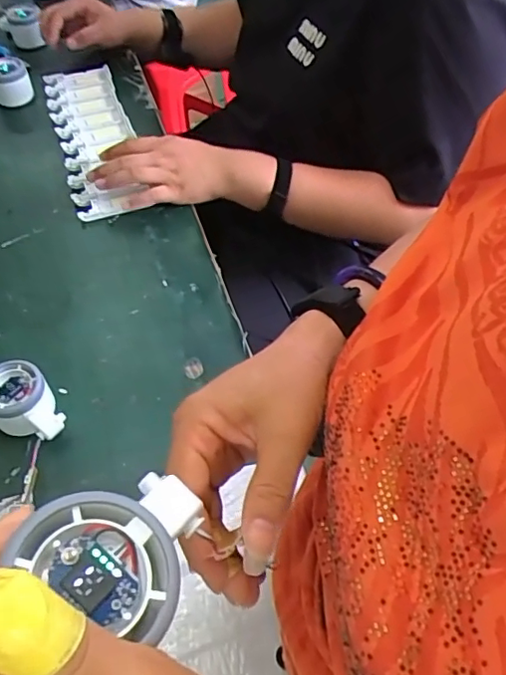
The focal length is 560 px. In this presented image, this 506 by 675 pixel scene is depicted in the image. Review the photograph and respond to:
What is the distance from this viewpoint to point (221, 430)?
272 mm

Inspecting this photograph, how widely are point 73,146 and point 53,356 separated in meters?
0.35

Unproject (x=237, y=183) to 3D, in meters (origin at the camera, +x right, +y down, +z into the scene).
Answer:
(-0.020, -0.200, 0.730)

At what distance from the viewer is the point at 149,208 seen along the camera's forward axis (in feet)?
2.37

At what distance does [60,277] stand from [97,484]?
0.26 metres

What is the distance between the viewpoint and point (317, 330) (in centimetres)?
31.3

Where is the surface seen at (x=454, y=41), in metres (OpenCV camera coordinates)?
(0.226, -0.332, 0.631)

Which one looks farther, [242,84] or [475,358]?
[242,84]

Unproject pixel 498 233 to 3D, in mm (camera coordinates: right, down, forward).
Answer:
(97, -41, 225)

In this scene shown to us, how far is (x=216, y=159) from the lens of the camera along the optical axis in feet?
2.38

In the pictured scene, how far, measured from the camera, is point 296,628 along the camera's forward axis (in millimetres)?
339

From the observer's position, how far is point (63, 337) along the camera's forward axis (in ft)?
2.04

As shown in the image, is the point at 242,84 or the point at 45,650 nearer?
the point at 45,650

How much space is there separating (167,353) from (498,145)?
42.8 cm

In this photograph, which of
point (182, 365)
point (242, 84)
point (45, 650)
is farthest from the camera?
point (242, 84)

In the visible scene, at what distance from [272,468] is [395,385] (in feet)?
0.23

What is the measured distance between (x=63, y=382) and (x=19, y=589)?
1.507 feet

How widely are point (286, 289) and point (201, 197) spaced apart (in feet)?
0.62

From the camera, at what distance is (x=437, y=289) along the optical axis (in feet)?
0.80

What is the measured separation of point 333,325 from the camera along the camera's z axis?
1.044 feet

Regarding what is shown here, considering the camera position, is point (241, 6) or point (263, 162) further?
point (241, 6)

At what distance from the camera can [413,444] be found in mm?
218

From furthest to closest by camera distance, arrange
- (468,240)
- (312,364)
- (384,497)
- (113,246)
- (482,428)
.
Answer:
(113,246), (312,364), (468,240), (384,497), (482,428)
